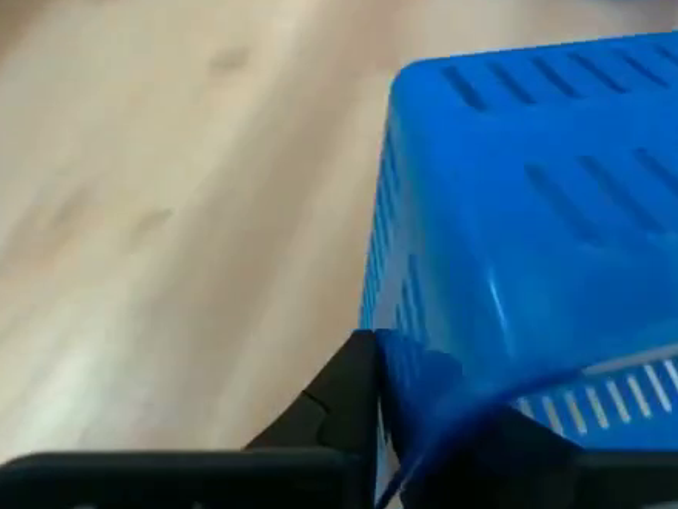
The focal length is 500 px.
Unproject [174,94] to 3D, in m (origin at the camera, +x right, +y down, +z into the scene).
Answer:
(-0.063, -0.061, 0.190)

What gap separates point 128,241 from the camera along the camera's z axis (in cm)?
16.6

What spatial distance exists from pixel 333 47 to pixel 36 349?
6.23 inches

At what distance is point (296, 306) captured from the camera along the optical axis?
0.548ft

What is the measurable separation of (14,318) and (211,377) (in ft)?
0.210

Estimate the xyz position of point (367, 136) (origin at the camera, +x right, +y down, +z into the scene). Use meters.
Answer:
(0.011, -0.046, 0.196)

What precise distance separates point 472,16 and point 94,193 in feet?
0.584

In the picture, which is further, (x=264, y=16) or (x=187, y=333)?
(x=264, y=16)

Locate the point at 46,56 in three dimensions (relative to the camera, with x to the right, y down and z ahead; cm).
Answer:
(-11.1, -7.5, 18.7)

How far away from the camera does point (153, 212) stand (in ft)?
0.562

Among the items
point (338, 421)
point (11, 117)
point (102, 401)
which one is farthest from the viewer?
point (11, 117)

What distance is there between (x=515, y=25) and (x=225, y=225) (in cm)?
16.3

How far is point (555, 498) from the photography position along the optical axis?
0.128 ft

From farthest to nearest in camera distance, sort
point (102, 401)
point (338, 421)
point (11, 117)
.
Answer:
point (11, 117), point (102, 401), point (338, 421)

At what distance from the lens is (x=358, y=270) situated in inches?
6.89

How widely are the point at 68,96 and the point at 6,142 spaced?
0.027 metres

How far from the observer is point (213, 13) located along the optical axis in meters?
0.206

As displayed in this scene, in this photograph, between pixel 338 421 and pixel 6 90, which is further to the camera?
pixel 6 90

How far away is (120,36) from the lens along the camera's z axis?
0.642 feet

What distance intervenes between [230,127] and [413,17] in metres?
0.099

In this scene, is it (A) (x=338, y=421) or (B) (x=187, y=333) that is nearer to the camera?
(A) (x=338, y=421)

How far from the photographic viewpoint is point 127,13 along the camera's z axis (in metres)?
0.200

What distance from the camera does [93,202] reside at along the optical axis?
0.170m
